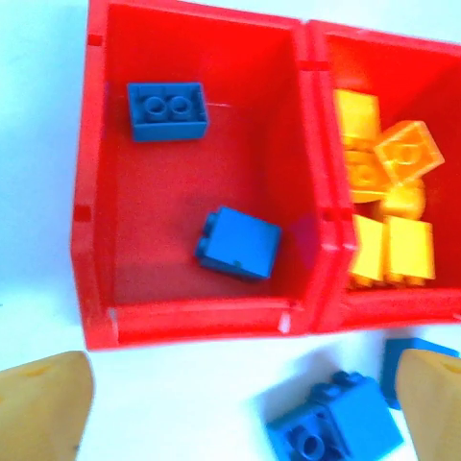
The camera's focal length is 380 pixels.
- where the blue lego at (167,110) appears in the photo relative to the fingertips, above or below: above
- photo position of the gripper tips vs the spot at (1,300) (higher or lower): lower
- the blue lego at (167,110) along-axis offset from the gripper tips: 19 cm
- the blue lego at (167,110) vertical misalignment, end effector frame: up: 3 cm
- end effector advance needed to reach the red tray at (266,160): 19 cm
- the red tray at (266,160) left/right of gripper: right
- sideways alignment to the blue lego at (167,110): left: 5 cm
